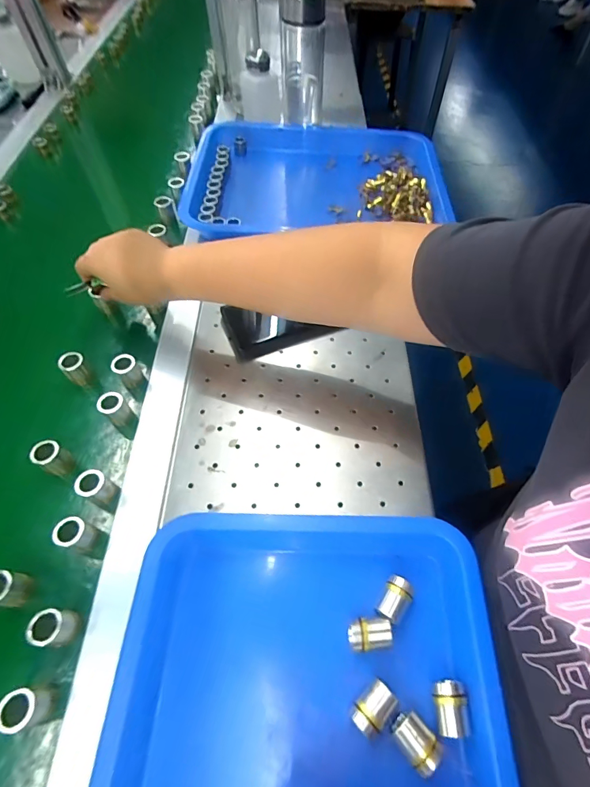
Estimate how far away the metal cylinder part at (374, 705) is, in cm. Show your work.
Edges: (391, 690), (357, 729)
Actual size ~ 3.6 cm
Apparent size = sqrt((391 - 357)**2 + (729 - 690)**2) = 52 px
Focal length ~ 400 px
Distance = focal length * actual size / apparent size = 400 * 3.6 / 52 = 27.7 cm
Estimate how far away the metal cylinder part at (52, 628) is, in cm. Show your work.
Edges: (26, 628), (79, 628)
Actual size ~ 3.9 cm
Apparent size = 79 - 26 = 53 px
Distance = focal length * actual size / apparent size = 400 * 3.9 / 53 = 29.4 cm
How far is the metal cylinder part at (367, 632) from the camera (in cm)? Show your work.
Edges: (347, 634), (393, 634)
Actual size ~ 3.5 cm
Apparent size = 393 - 347 = 46 px
Distance = focal length * actual size / apparent size = 400 * 3.5 / 46 = 30.4 cm
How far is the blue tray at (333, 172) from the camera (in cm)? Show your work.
Edges: (180, 195), (443, 178)
Actual size ~ 41.5 cm
Apparent size = sqrt((443 - 180)**2 + (195 - 178)**2) = 264 px
Distance = focal length * actual size / apparent size = 400 * 41.5 / 264 = 62.9 cm
